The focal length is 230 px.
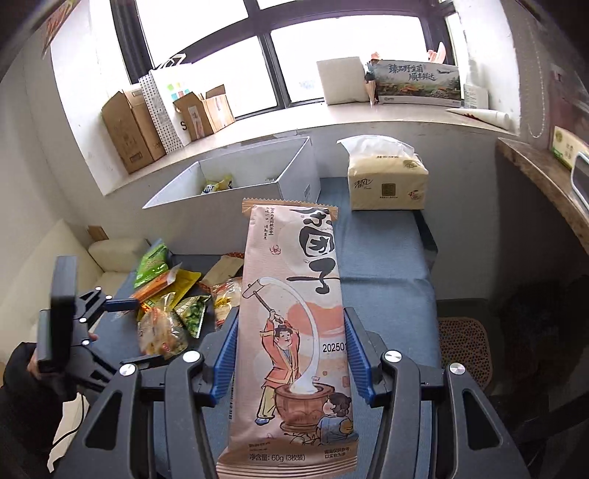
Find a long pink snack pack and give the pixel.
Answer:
[294, 313]

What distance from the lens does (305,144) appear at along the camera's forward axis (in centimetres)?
35.9

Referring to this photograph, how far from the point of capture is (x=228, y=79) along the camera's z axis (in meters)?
0.819

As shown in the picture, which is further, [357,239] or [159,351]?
[357,239]

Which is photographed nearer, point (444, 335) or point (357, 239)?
point (357, 239)

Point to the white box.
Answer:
[257,184]

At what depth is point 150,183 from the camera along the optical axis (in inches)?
24.93

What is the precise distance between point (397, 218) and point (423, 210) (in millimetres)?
211

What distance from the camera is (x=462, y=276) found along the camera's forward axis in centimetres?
58.1

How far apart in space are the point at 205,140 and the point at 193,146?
57 mm

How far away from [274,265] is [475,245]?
2.146 ft

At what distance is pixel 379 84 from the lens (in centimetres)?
51.6

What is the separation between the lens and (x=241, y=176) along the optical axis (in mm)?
487

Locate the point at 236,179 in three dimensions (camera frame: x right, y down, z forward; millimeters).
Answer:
(-125, -175, 496)

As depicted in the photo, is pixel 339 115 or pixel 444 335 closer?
pixel 339 115

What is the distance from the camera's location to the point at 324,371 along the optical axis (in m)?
0.095

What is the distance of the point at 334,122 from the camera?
41.7cm

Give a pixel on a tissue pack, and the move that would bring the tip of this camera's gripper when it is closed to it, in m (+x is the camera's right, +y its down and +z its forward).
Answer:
(386, 180), offset (0.151, -0.154, 0.192)

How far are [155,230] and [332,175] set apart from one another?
0.399 meters

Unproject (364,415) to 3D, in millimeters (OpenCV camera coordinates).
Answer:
(67, 144, 158)
